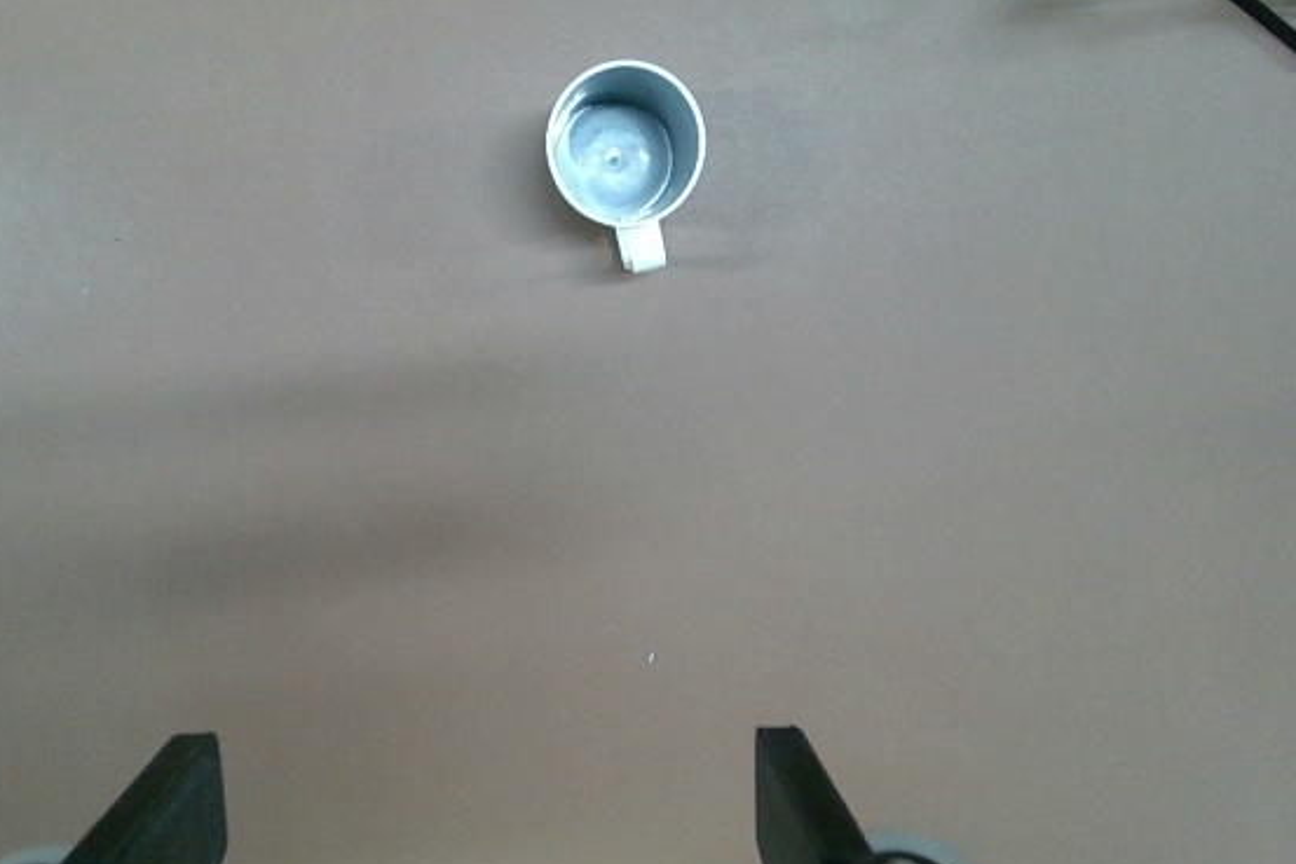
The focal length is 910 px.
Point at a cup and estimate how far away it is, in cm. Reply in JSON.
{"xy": [626, 139], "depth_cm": 53.9}
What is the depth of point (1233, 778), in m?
0.64
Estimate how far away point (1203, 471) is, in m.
0.59
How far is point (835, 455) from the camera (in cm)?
59.3
